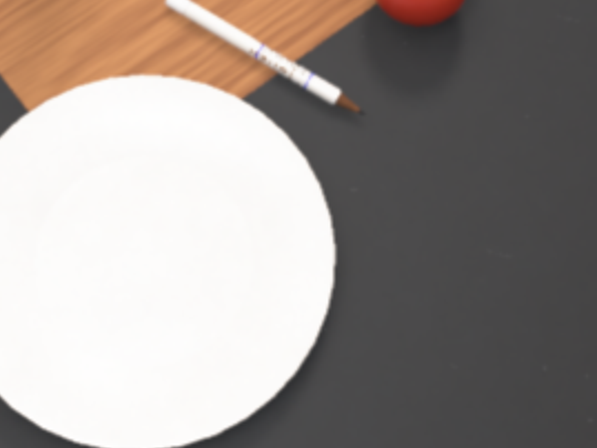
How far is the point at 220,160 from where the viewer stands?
84.5cm

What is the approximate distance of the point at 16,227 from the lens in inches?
32.48

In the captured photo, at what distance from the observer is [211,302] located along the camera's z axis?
82.6 cm

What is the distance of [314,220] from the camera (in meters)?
0.83

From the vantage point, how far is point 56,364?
0.81 meters

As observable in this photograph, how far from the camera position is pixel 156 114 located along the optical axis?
845mm

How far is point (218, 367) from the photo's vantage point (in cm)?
81.1
